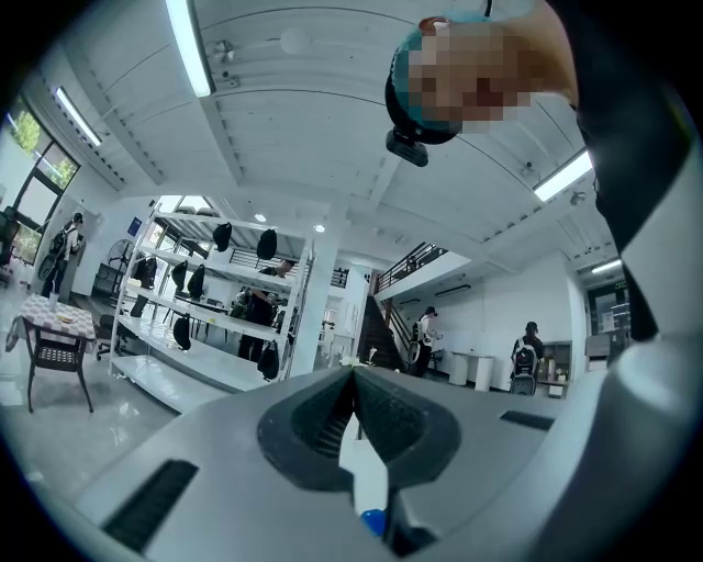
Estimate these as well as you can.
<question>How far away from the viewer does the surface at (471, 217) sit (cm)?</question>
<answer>193.3 cm</answer>
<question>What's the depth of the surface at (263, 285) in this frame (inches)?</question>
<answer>60.6 in</answer>
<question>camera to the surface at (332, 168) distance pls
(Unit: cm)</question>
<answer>172.6 cm</answer>
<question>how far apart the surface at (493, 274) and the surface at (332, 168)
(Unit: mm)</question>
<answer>3911 mm</answer>
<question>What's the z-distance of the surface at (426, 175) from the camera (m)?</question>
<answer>1.542 m</answer>
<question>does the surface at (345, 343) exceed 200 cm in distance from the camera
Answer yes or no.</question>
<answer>yes</answer>
